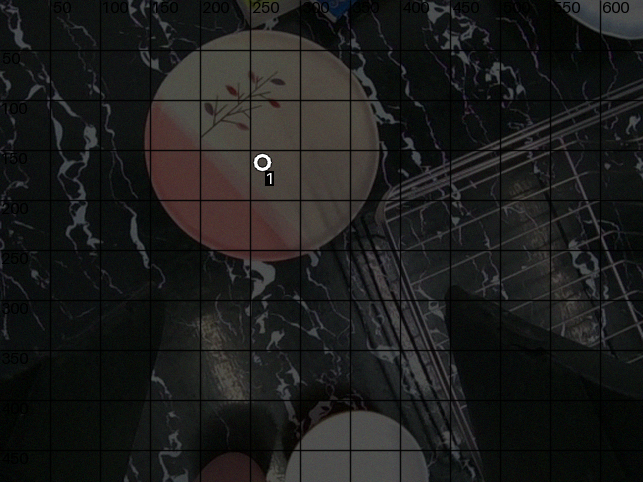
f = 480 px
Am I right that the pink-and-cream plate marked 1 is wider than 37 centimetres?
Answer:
No
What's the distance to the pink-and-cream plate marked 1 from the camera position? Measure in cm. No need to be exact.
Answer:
44
